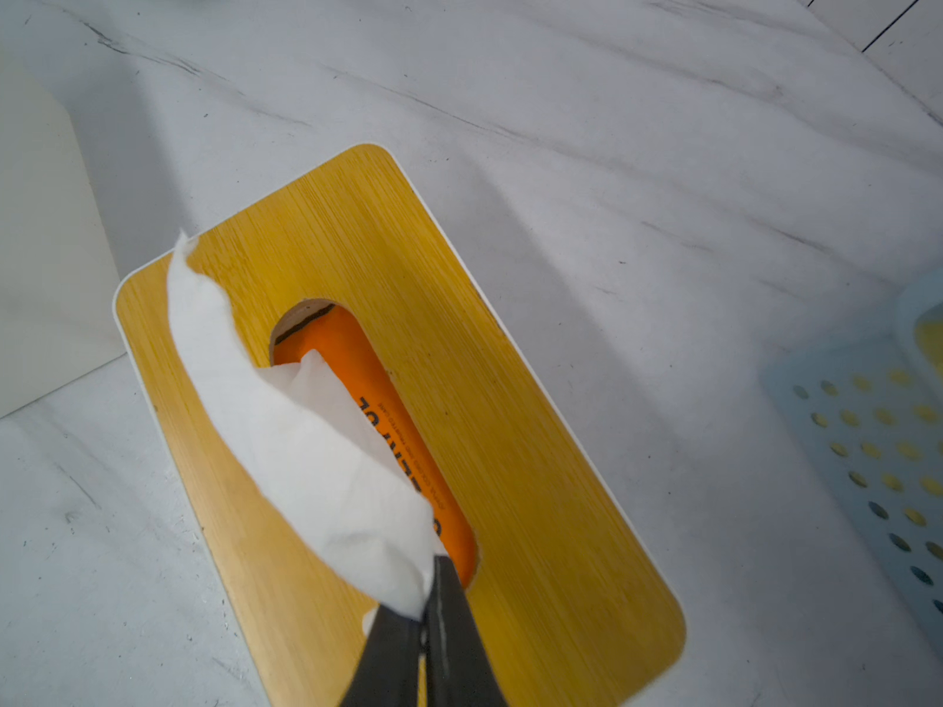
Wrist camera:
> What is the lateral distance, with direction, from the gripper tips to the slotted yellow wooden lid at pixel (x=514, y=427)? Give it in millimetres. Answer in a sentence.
To line the gripper up with the slotted yellow wooden lid at pixel (x=514, y=427), it needs to move 31mm right.
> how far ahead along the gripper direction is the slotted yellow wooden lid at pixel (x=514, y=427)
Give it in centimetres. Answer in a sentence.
Ignoring sideways offset, the slotted yellow wooden lid at pixel (x=514, y=427) is ahead of the fingertips along the tool axis by 5.2cm.
